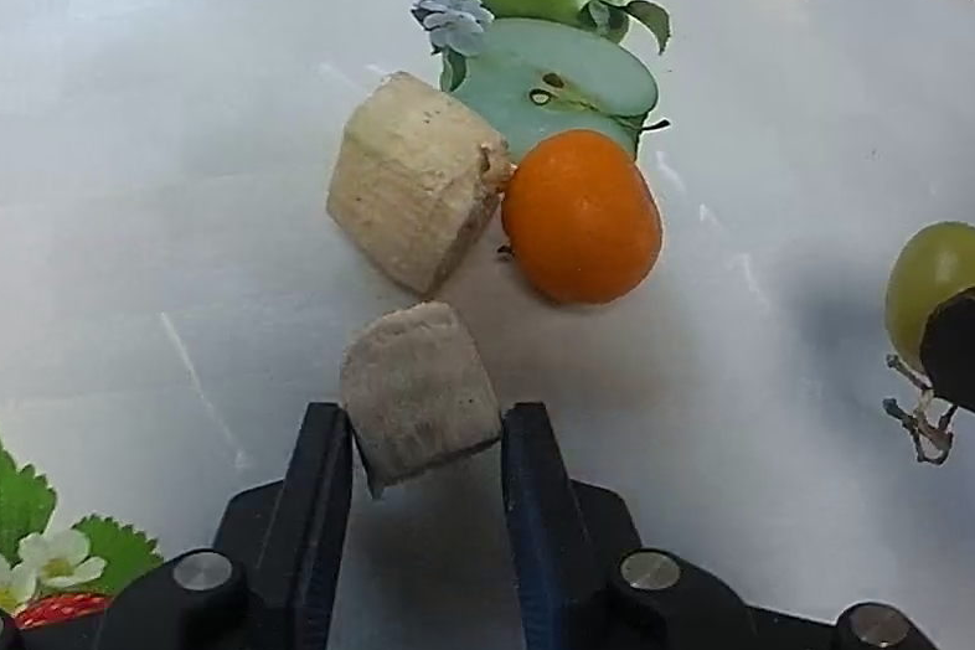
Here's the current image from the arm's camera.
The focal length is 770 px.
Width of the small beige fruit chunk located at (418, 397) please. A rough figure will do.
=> 23 mm
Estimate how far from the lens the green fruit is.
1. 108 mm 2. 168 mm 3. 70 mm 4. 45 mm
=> 1. 108 mm
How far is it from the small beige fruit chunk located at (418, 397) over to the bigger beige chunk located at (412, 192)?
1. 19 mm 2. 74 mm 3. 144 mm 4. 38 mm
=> 4. 38 mm
